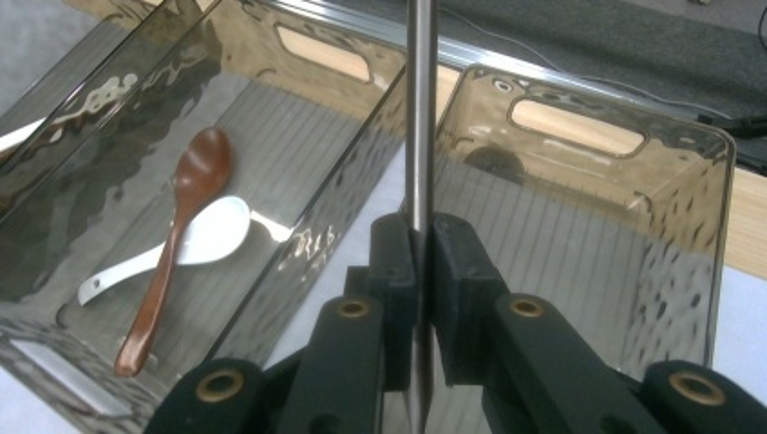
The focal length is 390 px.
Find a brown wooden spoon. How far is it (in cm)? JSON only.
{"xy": [203, 169], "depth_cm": 29.0}
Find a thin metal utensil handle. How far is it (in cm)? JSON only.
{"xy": [422, 49], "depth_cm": 8.6}
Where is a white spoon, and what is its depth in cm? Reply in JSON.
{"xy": [214, 235], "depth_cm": 26.9}
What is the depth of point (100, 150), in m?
0.279
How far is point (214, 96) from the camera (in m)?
0.325
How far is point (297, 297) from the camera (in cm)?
25.1
